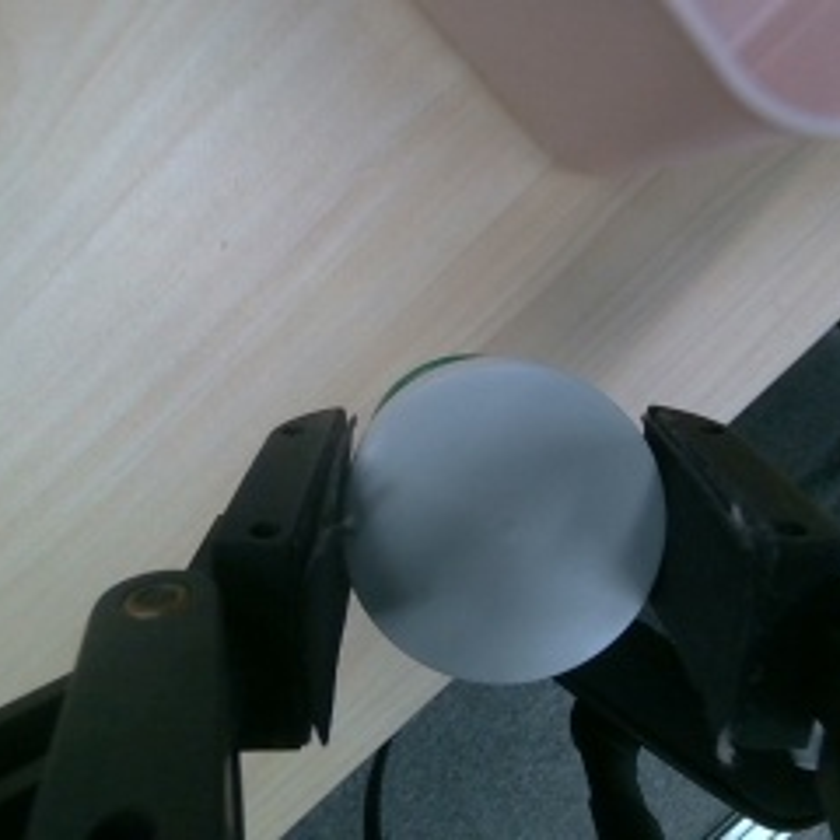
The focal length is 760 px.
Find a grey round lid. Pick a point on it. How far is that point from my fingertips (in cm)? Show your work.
Where the fingertips would meet: at (488, 470), depth ≈ 11.4 cm
Grey round lid: at (502, 495), depth ≈ 9.2 cm
Forward = object depth − fingertip depth = 9.2 − 11.4 = -2.2 cm
Right of the fingertips ≈ 0.0 cm
Down from the fingertips ≈ 0.2 cm
Straight-line distance = √(forward² + right² + down²) = √((-2.2)² + 0.0² + 0.2²) = 2.2 cm
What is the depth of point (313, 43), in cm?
22.5
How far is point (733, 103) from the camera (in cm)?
11.9
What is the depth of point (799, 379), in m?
0.353
